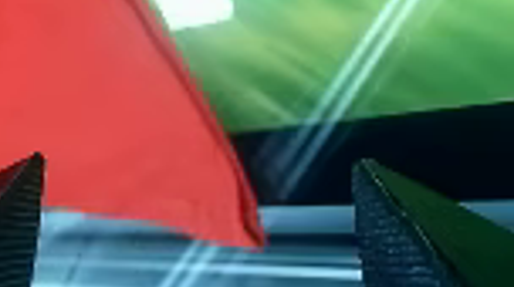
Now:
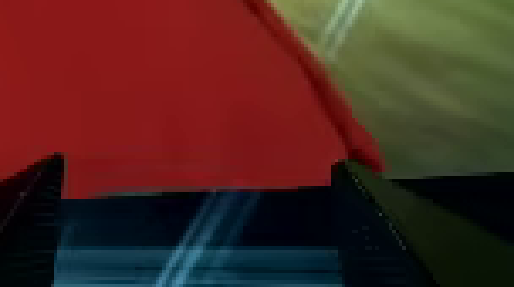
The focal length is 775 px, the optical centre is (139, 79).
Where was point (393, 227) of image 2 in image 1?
on the gripper
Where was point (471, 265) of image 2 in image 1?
on the gripper
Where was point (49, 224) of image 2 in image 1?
on the gripper
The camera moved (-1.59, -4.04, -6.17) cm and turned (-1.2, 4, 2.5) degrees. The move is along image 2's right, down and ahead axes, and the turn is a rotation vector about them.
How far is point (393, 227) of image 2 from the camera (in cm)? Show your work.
Match in image 1: it moves with the camera, so can't triangulate
Depth by eye: about 12.9 cm
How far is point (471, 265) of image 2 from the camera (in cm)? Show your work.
Match in image 1: it moves with the camera, so can't triangulate
Depth by eye: about 11.1 cm
